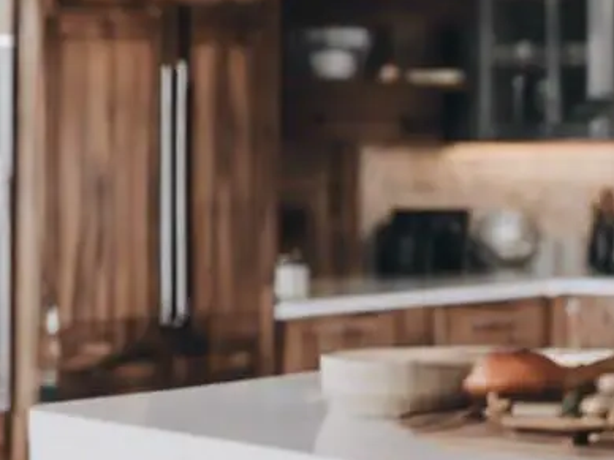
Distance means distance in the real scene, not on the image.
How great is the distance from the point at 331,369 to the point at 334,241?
4134 millimetres

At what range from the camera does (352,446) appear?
3.02 meters

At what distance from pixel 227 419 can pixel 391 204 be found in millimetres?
4479

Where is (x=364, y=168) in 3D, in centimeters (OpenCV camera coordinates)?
(21, -23, 764)

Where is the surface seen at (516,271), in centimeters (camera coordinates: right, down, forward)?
(79, 15, 772)

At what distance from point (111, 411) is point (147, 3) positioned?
9.88ft

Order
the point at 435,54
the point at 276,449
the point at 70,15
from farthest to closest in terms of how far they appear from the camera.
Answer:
the point at 435,54 → the point at 70,15 → the point at 276,449

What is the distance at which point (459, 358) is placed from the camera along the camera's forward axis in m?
3.49

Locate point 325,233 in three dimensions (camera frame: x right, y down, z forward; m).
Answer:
(0.07, 0.01, 7.48)

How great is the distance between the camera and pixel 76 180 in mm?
6074

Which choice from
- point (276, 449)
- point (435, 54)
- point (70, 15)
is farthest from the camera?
point (435, 54)

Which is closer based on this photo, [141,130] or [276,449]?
[276,449]

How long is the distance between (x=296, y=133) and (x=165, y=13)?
3.04 feet

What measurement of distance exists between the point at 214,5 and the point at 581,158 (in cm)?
197

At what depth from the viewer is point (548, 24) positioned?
7.39 m

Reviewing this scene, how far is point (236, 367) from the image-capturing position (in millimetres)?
6469

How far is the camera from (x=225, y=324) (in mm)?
6454

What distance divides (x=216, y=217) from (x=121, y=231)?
0.37 m

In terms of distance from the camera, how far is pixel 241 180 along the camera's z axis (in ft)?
21.3

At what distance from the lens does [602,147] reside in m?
7.74

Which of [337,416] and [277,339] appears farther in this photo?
[277,339]

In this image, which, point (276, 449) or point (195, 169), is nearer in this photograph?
point (276, 449)

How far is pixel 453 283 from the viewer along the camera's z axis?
23.3 feet
